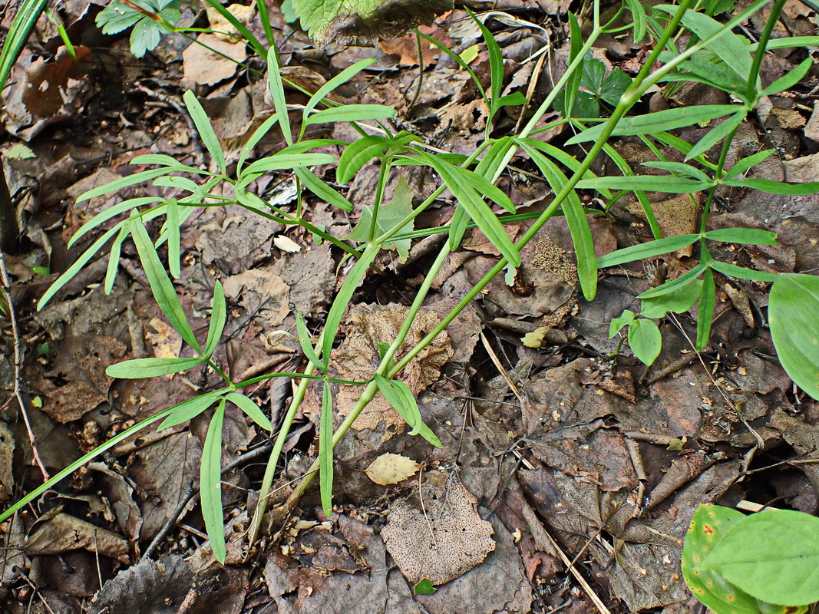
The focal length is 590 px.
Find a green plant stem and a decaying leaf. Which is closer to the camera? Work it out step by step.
Green plant stem: at (380, 369), depth: about 20.1 cm
Decaying leaf: at (367, 358), depth: about 24.0 cm
Compare the depths: 20.1 < 24.0
Closer to the camera: green plant stem
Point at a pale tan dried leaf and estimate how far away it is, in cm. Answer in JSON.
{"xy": [391, 469], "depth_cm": 21.9}
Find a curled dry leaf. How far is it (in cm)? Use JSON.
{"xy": [437, 531], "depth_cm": 20.8}
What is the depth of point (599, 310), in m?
0.23
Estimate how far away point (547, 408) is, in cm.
22.2
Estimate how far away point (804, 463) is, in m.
0.20
